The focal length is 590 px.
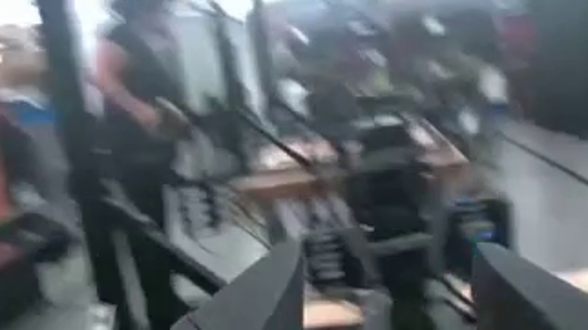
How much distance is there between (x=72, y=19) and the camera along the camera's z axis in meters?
0.716

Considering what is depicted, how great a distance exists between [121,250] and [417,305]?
0.371 meters

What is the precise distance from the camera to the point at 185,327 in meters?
0.071

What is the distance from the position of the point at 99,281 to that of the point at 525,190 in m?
4.216

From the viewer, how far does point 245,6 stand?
10.994ft

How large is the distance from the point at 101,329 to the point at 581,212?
12.090 feet

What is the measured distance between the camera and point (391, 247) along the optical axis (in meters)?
0.540

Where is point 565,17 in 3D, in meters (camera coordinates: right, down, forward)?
(2.413, -1.315, 5.035)

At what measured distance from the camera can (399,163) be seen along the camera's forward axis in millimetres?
577

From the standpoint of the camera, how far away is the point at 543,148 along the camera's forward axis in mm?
5434

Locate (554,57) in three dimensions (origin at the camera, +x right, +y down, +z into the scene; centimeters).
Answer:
(237.0, -98.0, 516.2)

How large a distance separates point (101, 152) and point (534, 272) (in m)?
0.694

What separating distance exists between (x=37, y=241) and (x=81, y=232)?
0.269 metres

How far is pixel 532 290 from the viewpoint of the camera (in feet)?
0.270

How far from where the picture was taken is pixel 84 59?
0.731m

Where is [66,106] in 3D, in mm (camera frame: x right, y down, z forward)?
(-264, -68, 713)

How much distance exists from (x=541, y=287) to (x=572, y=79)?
5.727 meters

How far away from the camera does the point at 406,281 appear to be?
2.366 feet
